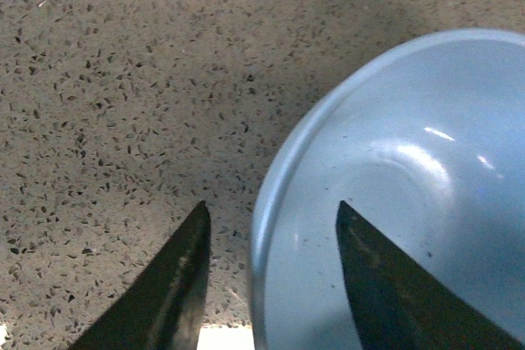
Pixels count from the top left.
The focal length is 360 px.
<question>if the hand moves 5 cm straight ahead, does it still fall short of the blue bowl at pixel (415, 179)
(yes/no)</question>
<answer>no</answer>
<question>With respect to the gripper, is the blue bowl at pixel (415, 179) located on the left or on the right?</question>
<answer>right</answer>
